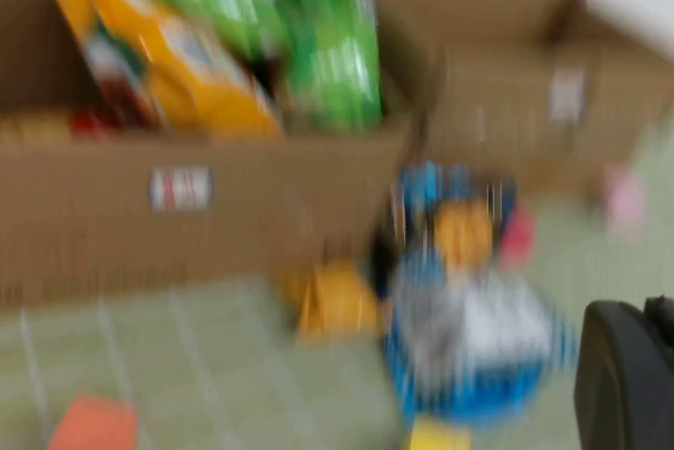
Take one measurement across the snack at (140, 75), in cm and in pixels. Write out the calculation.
Actual span ≈ 6.9 cm
Opposite edges: (118, 114), (176, 14)
Span in the image = √((176 - 118)² + (114 - 14)²) = 116 px
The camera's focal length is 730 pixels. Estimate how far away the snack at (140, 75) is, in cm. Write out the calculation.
Distance = focal length × actual span / span in the image = 730 × 6.9 / 116 = 43.4 cm
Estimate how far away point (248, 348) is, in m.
0.50
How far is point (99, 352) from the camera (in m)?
0.47
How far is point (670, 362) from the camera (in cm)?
9.0
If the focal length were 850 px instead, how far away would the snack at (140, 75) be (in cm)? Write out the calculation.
Distance = focal length × actual span / span in the image = 850 × 6.9 / 116 = 50.6 cm
